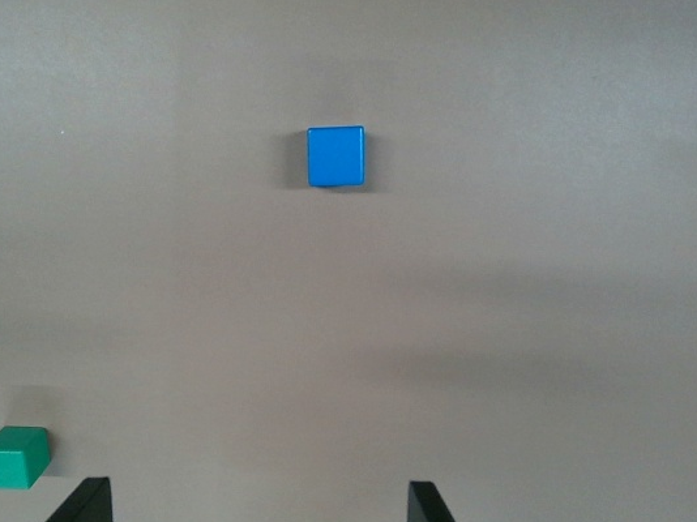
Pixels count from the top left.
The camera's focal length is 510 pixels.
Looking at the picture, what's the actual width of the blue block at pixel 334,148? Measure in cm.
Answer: 5
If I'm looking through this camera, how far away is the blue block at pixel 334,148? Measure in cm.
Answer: 44
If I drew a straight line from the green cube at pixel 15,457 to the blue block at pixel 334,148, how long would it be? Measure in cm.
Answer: 46
